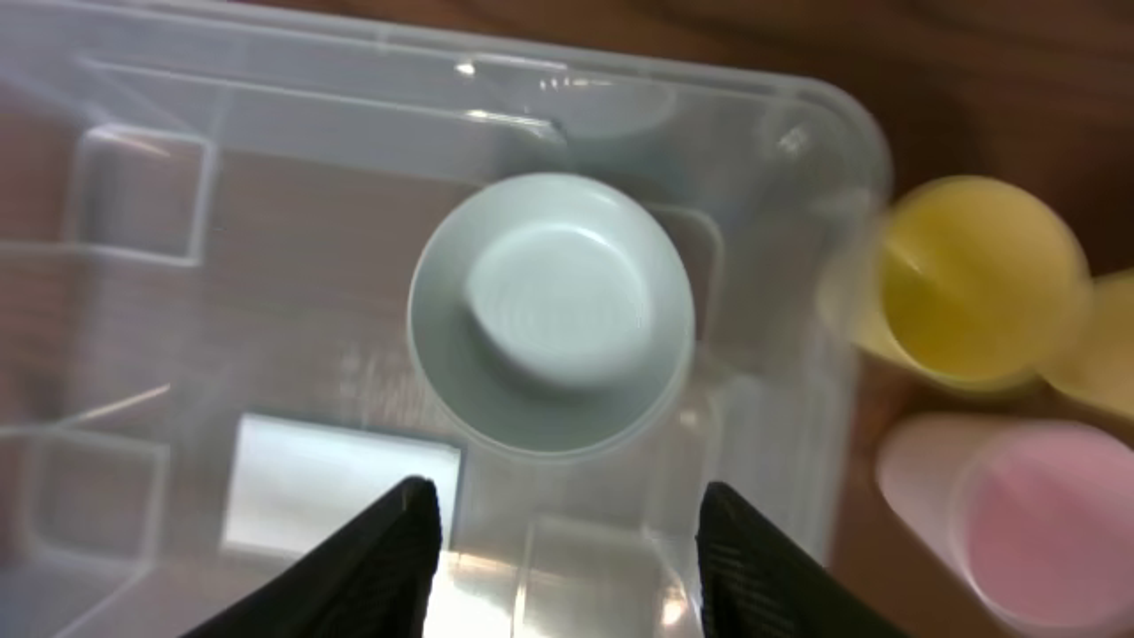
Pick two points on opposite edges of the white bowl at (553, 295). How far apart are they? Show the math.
Real size ≈ 12.6 cm
Edges: (551, 174), (551, 452)
Size in pixels = 452 − 174 = 278 px
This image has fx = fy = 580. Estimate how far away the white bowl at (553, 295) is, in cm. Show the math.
Distance from the camera = focal length × real size ÷ size in pixels = 580 × 12.6 ÷ 278 = 26.3 cm
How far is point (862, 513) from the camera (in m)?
0.295
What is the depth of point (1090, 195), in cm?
28.9
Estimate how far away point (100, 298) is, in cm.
31.6
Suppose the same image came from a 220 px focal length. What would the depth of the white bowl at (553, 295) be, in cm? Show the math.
Distance from the camera = focal length × real size ÷ size in pixels = 220 × 12.6 ÷ 278 = 10.0 cm
